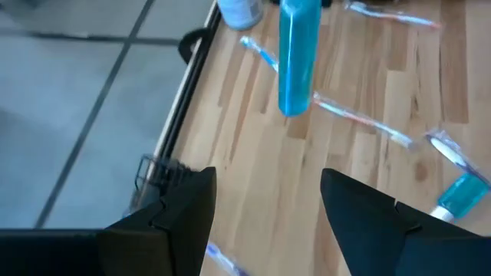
Gripper pointing at the tube at (298, 53) with under 3 centimetres of offset from its axis?
Answer:
No.
Approach-axis distance from fingertips to the tube at (298, 53), please.
Answer:
4.9 centimetres.
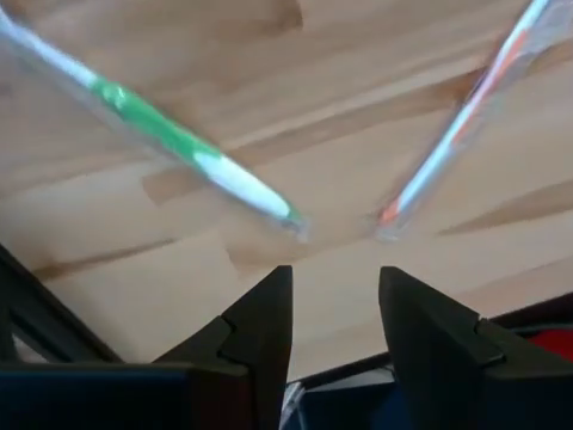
Approach-axis distance from fingertips to the green wrapped toothbrush at (153, 120), please.
Answer:
8.6 centimetres.
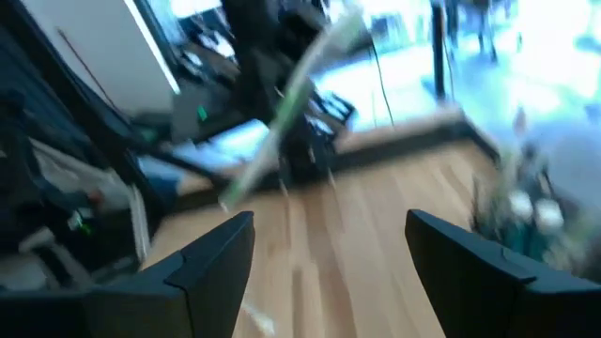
Approach-axis distance from fingertips to the station at (521, 203), please.
Answer:
23.4 centimetres.
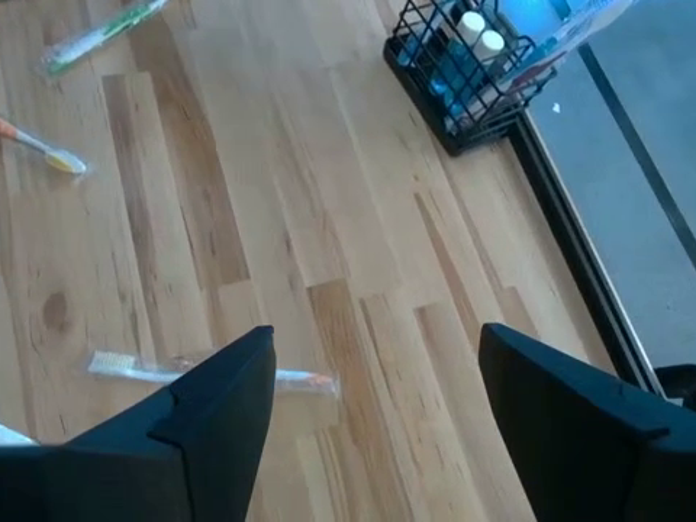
Approach-axis distance from fingertips to the black rack at (477, 65), please.
Answer:
38.2 centimetres.
